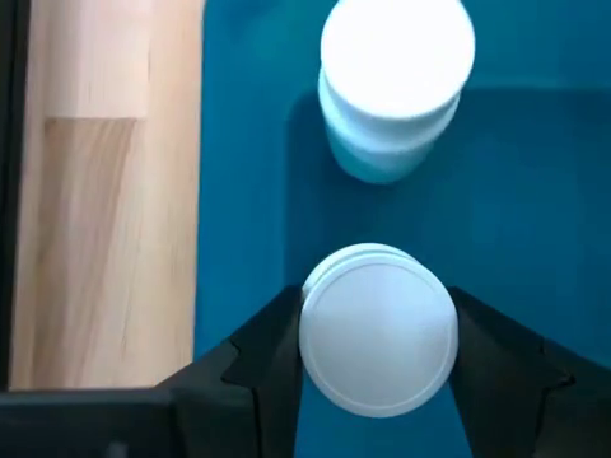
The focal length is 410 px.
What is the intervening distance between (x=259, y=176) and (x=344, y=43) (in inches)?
3.28

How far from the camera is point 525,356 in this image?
0.065 m

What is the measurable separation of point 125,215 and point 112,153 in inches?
1.07

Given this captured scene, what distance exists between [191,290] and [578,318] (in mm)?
153

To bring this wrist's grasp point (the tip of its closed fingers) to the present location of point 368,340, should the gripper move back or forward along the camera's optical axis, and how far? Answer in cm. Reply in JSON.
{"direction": "back", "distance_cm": 1.9}

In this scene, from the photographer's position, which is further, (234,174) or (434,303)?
(234,174)

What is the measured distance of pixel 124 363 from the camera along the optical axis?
17.5cm

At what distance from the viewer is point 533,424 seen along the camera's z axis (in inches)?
2.39

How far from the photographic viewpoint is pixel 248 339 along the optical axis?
75 mm

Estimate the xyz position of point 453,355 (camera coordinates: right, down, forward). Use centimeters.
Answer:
(3.3, 2.8, 8.9)

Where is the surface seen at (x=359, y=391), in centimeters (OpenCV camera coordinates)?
(1.2, 3.5, 8.9)

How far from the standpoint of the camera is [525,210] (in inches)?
6.12

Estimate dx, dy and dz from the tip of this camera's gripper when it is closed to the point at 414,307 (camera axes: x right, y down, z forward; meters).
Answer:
(0.006, -0.003, -0.019)

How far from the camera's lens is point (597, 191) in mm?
152

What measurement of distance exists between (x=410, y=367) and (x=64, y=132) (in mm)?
173

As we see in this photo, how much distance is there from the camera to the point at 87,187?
18.0cm

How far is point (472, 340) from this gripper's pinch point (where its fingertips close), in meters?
0.031

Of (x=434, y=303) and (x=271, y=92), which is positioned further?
(x=271, y=92)

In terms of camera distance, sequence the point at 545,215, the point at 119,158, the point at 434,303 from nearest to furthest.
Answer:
1. the point at 434,303
2. the point at 545,215
3. the point at 119,158

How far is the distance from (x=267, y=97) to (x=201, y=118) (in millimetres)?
28

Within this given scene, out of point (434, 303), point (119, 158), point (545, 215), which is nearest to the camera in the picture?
point (434, 303)

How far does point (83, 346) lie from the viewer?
17.8 cm

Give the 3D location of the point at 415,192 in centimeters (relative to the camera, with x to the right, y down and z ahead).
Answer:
(4.4, -1.4, 16.2)

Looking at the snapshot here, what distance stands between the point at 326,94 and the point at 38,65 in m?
0.148

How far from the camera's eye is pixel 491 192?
0.517 ft

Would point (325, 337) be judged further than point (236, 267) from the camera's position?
No

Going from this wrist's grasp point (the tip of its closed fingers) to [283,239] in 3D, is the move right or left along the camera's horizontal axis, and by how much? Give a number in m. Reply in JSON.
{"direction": "left", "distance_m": 0.027}
